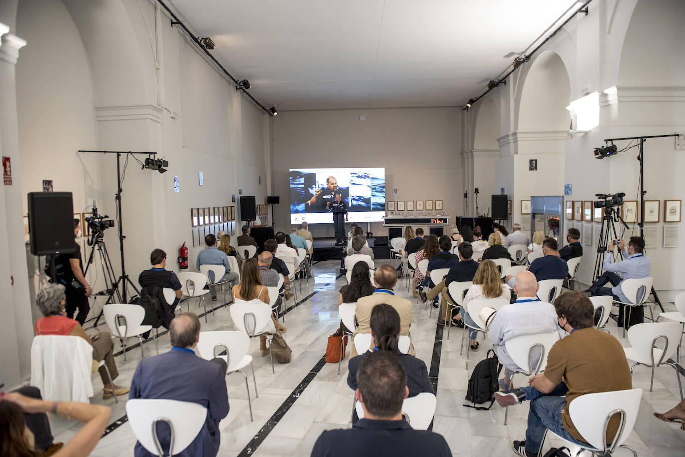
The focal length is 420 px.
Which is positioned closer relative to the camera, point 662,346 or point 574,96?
point 662,346

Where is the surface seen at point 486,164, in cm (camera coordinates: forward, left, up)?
(1518, -523, 234)

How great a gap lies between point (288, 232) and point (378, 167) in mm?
4397

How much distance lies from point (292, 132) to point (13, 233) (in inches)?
513

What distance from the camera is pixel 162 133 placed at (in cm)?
714

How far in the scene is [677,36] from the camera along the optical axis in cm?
666

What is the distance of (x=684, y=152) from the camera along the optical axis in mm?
6805

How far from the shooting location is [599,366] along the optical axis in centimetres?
234

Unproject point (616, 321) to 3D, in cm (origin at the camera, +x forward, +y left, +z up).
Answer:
(586, -385, -130)

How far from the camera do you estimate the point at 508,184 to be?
467 inches

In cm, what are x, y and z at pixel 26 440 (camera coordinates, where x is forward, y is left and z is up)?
(146, 111, -74)

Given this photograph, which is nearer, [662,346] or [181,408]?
[181,408]

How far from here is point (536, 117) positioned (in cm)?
1096

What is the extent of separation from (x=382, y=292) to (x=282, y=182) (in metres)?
13.5

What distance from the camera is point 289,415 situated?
357cm

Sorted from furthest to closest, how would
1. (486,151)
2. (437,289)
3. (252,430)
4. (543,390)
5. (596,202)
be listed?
(486,151) → (596,202) → (437,289) → (252,430) → (543,390)

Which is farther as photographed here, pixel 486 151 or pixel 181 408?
pixel 486 151

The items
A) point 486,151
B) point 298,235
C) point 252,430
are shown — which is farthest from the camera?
point 486,151

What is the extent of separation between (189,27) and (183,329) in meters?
7.43

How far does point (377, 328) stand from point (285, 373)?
2309 millimetres

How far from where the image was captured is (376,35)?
8523 millimetres

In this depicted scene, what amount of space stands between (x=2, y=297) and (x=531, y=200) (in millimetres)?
10275

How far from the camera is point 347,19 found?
25.2 feet
